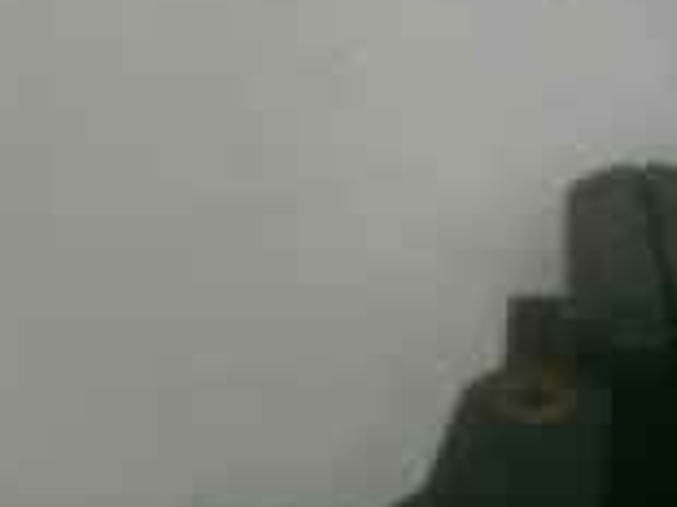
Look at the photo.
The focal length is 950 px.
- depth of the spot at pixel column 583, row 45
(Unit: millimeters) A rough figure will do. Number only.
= 115
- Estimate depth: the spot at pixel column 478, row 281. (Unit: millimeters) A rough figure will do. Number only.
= 113
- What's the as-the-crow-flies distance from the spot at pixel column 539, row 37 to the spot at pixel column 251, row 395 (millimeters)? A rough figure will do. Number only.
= 56
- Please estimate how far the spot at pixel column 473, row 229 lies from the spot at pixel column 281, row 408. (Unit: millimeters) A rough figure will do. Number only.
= 30
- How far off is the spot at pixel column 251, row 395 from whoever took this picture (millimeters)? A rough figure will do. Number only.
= 117
